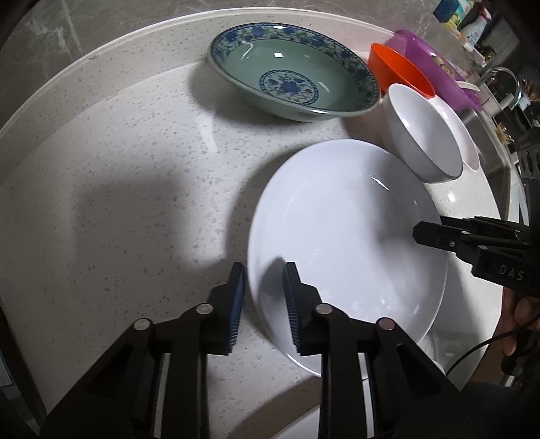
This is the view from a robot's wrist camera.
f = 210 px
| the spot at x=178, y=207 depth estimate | 15.0 centimeters |
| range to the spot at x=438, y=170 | 13.9 centimeters |
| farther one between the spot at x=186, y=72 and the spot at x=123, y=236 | The spot at x=186, y=72 |
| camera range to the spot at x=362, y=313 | 13.7 centimeters |
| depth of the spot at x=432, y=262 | 14.0 centimeters |
